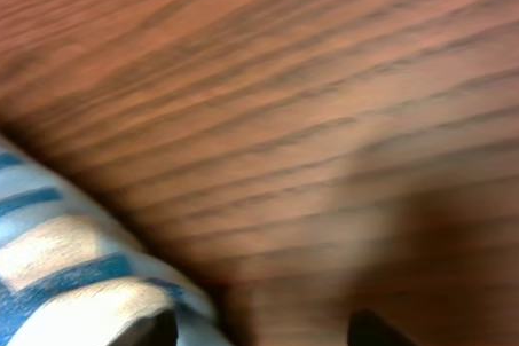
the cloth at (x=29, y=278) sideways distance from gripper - left 2.6 in
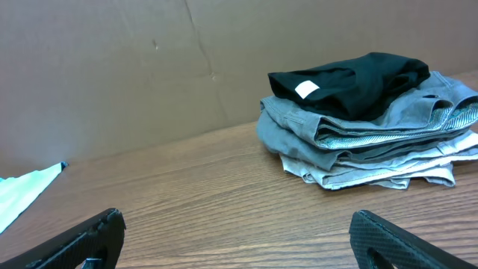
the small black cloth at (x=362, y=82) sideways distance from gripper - right 7.0 in
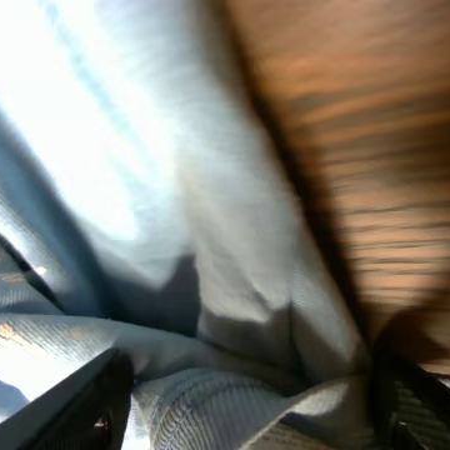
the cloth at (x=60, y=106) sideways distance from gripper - left 1.7 in
